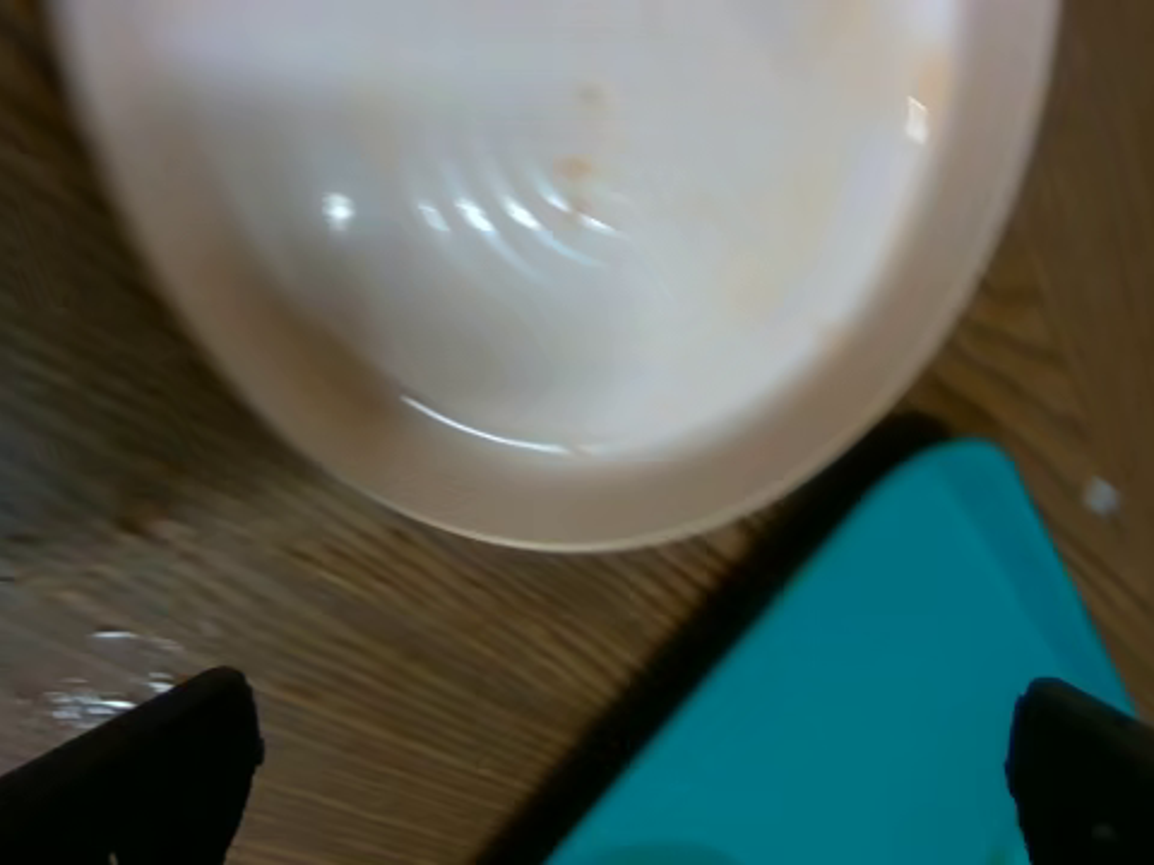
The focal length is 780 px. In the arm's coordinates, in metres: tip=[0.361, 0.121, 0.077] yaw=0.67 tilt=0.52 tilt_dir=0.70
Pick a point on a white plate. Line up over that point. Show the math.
White plate: at (558, 241)
Going straight down, the gripper lands at: (441, 465)
Error right in the picture: about 0.031 m
Error up in the picture: about 0.039 m
Picture right, in the arm's axes = (cos(yaw), sin(yaw)) = (cos(0.67), sin(0.67)) = (0.784, 0.621)
Picture up, in the arm's axes = (-sin(yaw), cos(yaw)) = (-0.621, 0.784)
Move = error right * picture right + error up * picture up = 0.031 * (0.784, 0.621) + 0.039 * (-0.621, 0.784) = (0.000, 0.050) m
Target = tip + move = (0.361, 0.121) + (0.000, 0.050) = (0.361, 0.171) m
Length of the move = sqrt(0.000^2 + 0.050^2) = 0.050 m
Lined up before the move (within 0.02 m)? 0.050 >= 0.02, so no
